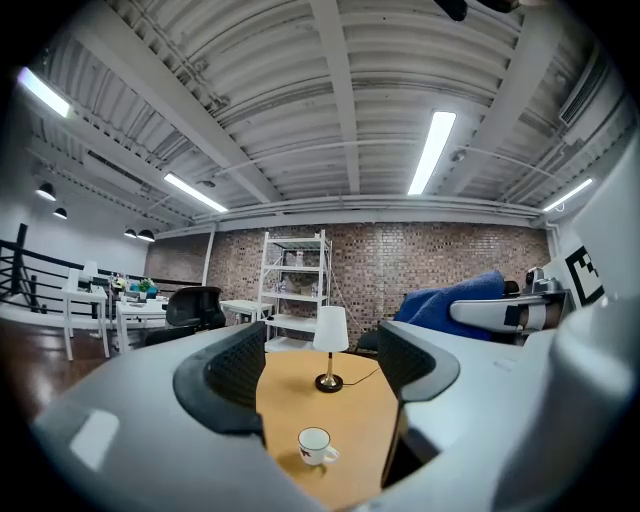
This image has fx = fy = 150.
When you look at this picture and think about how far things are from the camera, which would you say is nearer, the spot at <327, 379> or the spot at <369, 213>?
spot at <327, 379>
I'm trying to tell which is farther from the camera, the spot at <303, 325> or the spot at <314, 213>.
spot at <314, 213>
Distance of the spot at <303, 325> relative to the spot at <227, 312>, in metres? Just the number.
2.01
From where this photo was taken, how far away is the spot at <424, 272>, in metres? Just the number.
2.25
